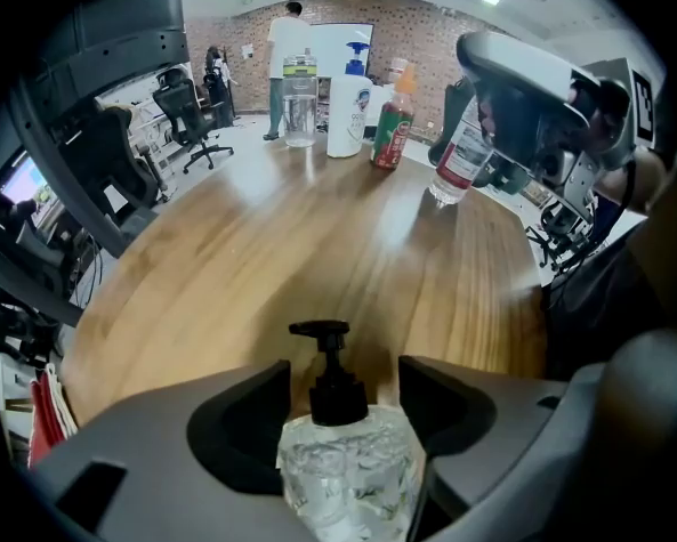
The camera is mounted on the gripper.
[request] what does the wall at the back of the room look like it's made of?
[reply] it looks like it's made of brick.
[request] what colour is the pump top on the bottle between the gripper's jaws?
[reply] black
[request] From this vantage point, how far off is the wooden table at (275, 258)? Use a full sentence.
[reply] In camera coordinates, the wooden table at (275, 258) has a depth of 165 millimeters.
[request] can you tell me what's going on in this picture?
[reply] a gripper is at a clear pump bottle by a wooden table with several bottles on it, while another gripper holds a bottle on the right and a person stands in the office-like room behind.
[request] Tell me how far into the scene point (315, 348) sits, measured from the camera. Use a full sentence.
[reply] The camera is separated from point (315, 348) by 127 millimeters.
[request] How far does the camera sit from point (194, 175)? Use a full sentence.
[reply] Point (194, 175) lies at roughly 1557 millimeters from the camera.
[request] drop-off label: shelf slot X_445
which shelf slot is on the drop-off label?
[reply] X_445
